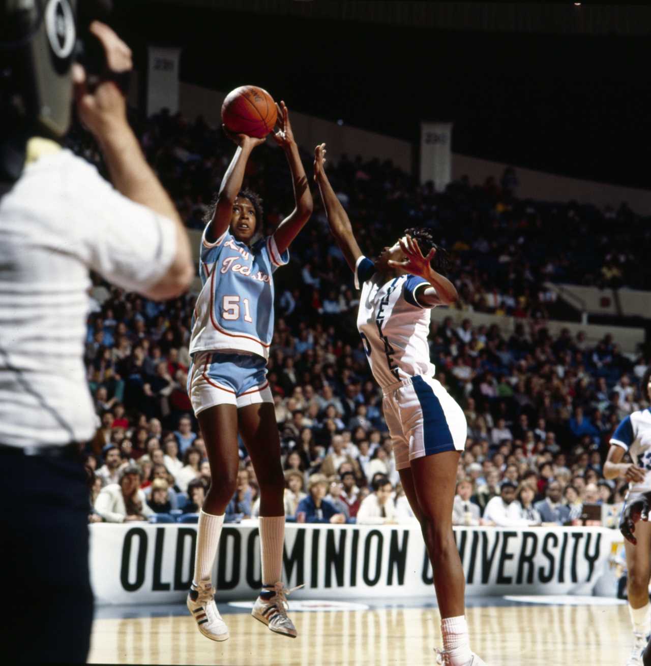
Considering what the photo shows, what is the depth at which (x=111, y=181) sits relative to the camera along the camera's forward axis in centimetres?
225

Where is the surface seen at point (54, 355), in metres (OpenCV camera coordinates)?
(-0.58, 0.05, 2.09)

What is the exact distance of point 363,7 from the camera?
508 inches

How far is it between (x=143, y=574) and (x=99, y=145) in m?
6.30

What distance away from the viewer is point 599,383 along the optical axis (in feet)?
49.1

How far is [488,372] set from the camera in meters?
13.4

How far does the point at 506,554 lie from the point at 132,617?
4033 mm

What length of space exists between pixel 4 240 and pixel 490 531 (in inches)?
316

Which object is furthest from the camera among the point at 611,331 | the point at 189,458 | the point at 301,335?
the point at 611,331

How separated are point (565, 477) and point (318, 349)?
3.26 m

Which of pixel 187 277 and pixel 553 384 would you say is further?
pixel 553 384

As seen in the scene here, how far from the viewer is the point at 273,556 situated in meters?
4.59

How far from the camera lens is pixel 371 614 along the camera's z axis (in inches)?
314

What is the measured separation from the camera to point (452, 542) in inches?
163

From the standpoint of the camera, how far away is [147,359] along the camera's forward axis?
893cm

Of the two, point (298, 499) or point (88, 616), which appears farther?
point (298, 499)

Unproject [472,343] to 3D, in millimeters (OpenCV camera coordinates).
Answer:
(2047, 148, 13695)

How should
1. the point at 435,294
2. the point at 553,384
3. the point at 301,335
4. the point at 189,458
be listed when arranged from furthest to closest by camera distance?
the point at 553,384 > the point at 301,335 > the point at 189,458 > the point at 435,294

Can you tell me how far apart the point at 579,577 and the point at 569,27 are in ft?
26.7

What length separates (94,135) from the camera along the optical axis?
96.2 inches

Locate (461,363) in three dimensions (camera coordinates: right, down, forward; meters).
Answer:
(1.82, 0.42, 13.20)

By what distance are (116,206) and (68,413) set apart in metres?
0.46

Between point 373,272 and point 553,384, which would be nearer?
point 373,272
